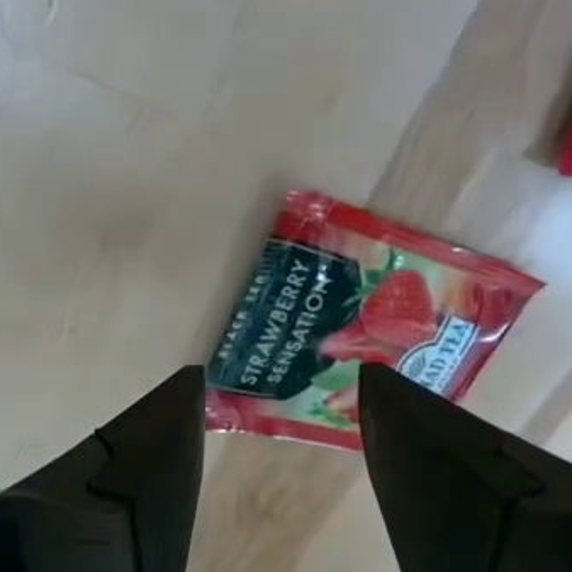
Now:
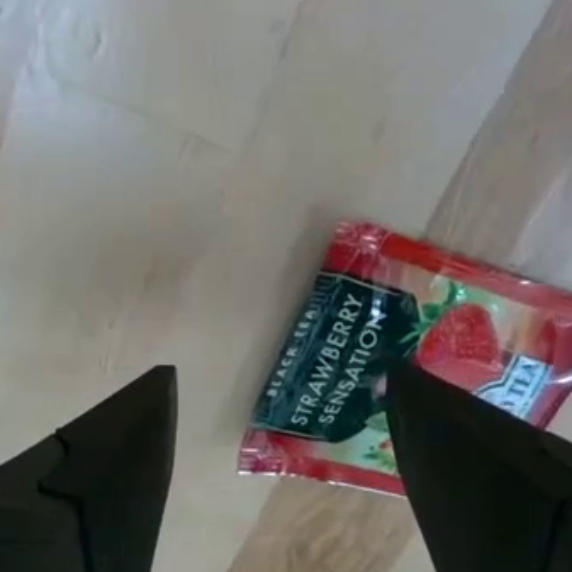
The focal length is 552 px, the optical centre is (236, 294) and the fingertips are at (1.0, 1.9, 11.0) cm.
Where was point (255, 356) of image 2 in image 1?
[207, 320]
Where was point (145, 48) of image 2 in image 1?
[99, 12]
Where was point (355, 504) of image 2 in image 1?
[300, 456]
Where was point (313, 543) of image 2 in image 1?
[261, 494]
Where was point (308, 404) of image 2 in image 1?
[257, 365]
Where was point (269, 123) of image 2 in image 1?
[223, 94]
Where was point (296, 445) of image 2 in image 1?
[246, 403]
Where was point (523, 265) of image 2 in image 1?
[456, 233]
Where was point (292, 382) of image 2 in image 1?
[242, 344]
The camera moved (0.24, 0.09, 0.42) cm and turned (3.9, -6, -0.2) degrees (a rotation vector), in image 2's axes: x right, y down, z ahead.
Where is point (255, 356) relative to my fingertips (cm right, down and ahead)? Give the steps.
Same point in image 1: (207, 320)
Lens distortion: small
With the camera's turn undone = (207, 320) rotated by (-3.9, 6, 0.2) degrees = (265, 358)
Parallax in x = 265 − 255 = 10 px
Pixels from centre = 265 − 236 = 29 px
Depth = (focal length × move right − pixels from centre × move ahead) ÷ parallax = (552 × 0.24 − 29 × 0.42) ÷ 10 = (132.48 − 12.18) ÷ 10 = 120.3 ÷ 10 = 12.0 cm
Right of the camera = (x − centre x) × depth ÷ focal length = (255 − 236) × 12.0 ÷ 552 = 0.4 cm
Down from the camera = (y − centre y) × depth ÷ focal length = (356 − 294) × 12.0 ÷ 552 = 1.3 cm
From the fingertips = (right, down, depth) − fingertips = (0.4, 1.3, 12.0) − (1.0, 1.9, 11.0) = (-0.6, -0.6, 1.0) cm
If I closed now, would that point be between the fingertips? maybe
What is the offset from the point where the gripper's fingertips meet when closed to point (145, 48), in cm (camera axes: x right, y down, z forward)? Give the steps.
Same point in image 1: (99, 12)
Lens distortion: small
With the camera's turn undone = (99, 12) rotated by (-3.9, 6, 0.2) degrees = (163, 62)
Parallax in x = 163 − 145 = 18 px
Pixels from centre = 163 − 236 = -73 px
Depth = (focal length × move right − pixels from centre × move ahead) ÷ parallax = (552 × 0.24 − (-73) × 0.42) ÷ 18 = (132.48 − (-30.66)) ÷ 18 = 163.14 ÷ 18 = 9.1 cm
Right of the camera = (x − centre x) × depth ÷ focal length = (145 − 236) × 9.1 ÷ 552 = -1.5 cm
Down from the camera = (y − centre y) × depth ÷ focal length = (48 − 294) × 9.1 ÷ 552 = -4.1 cm
From the fingertips = (right, down, depth) − fingertips = (-1.5, -4.1, 9.1) − (1.0, 1.9, 11.0) = (-2.5, -6.0, -1.9) cm
If I closed now, would that point be between the fingertips? no
